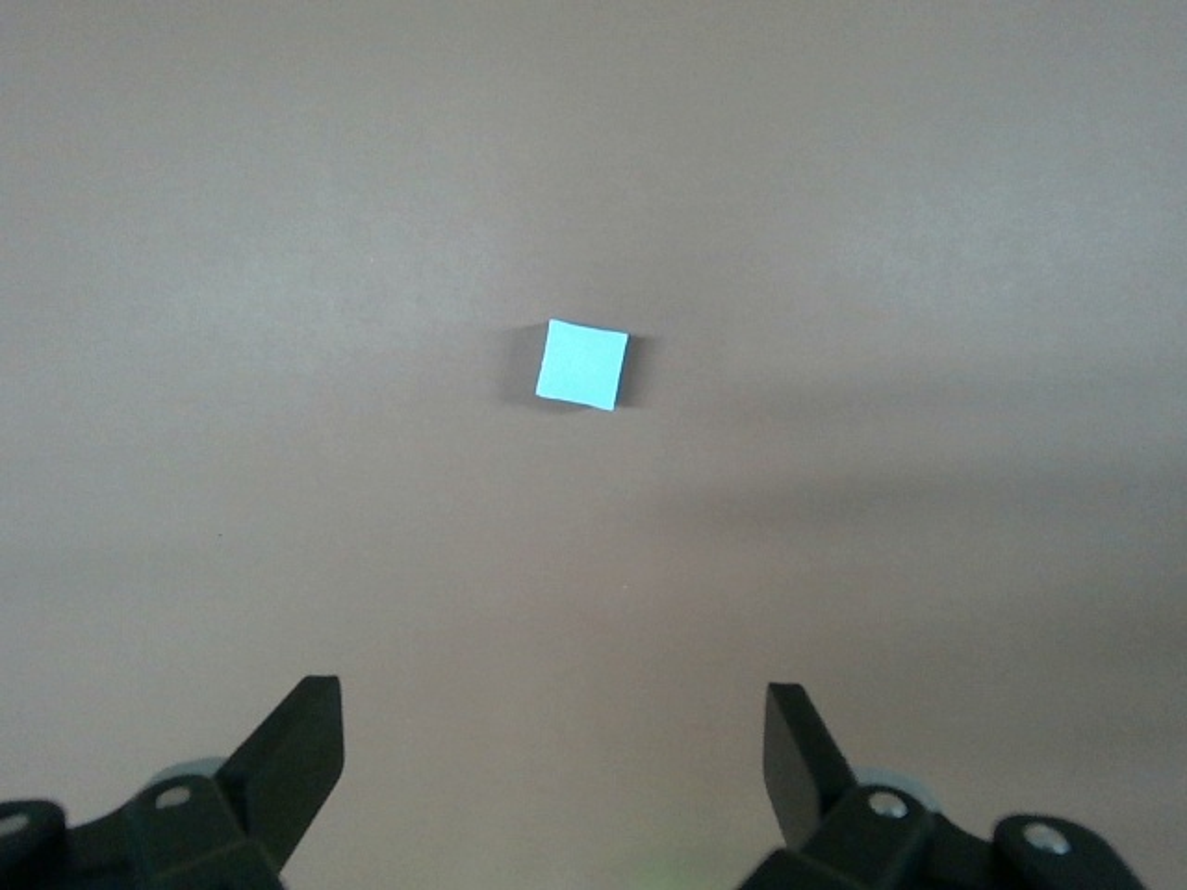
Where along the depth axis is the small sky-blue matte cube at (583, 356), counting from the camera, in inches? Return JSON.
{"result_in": 21.4}
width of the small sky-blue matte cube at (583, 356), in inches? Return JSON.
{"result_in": 2.3}
